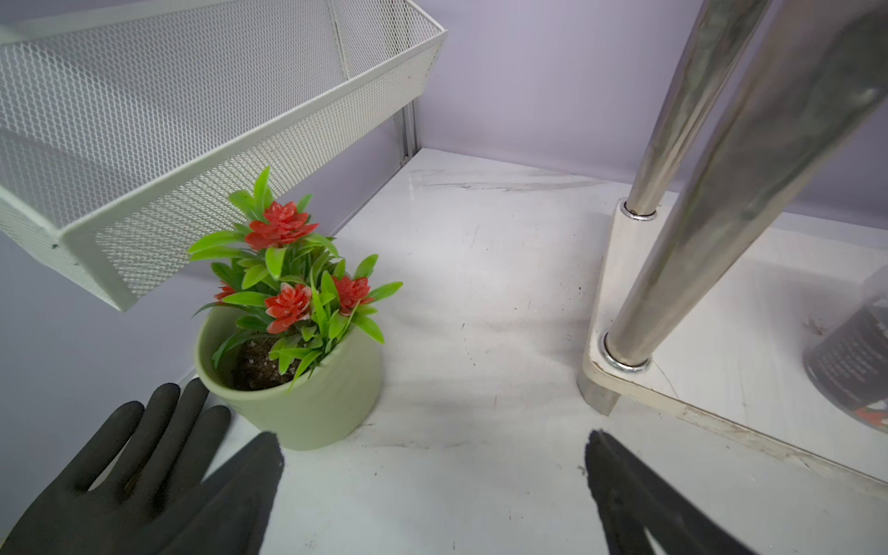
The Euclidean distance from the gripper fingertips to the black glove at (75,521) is 25.0 cm.
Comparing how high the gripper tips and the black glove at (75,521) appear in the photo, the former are higher.
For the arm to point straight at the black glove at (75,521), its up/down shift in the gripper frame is 11.9 cm down.
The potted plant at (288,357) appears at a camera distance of 16.2 cm.
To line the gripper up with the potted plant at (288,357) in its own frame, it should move 7.7 cm left and 2.2 cm down.
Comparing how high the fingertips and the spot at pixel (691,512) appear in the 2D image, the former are higher.
